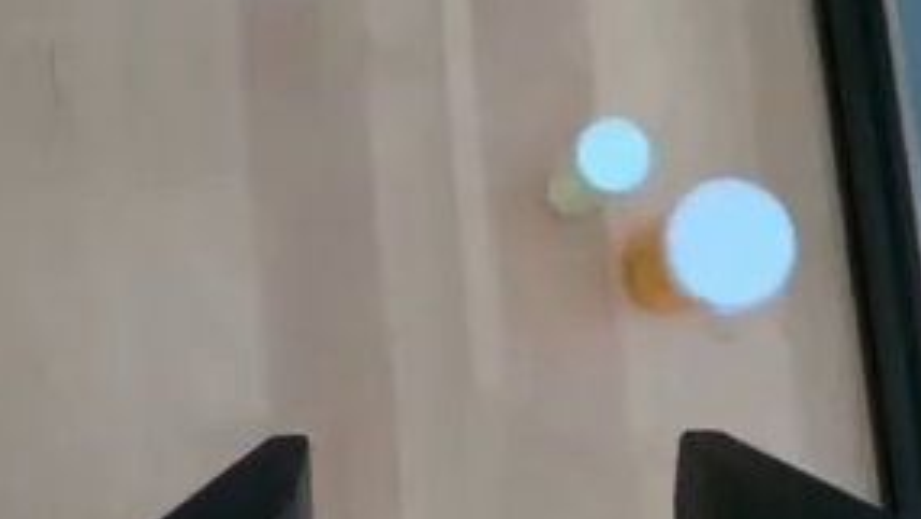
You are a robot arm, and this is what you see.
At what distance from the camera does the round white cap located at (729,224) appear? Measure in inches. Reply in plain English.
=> Relative to the camera, the round white cap located at (729,224) sits at a depth of 14 inches.
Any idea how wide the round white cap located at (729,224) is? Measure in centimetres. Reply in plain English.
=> The estimated width of the round white cap located at (729,224) is 4 centimetres.
